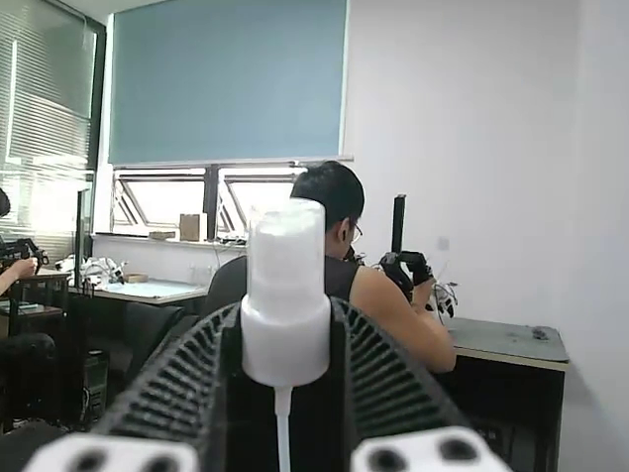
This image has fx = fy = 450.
Question: Compute the depth of the cap at <286, 296> in camera coordinates. [m]
Answer: about 0.11 m

Question: Straight-line distance, the surface at <224, 32> to the surface at <156, 133>? [m]
Answer: about 0.74 m

Question: What depth would a depth sensor at the camera report for the surface at <239, 68>? [m]
Answer: about 2.53 m

Question: Estimate the camera's range to the surface at <99, 142>. [m]
Answer: about 3.01 m

Question: Could you estimate how far the surface at <156, 133> is from the camera? [m]
Answer: about 2.79 m

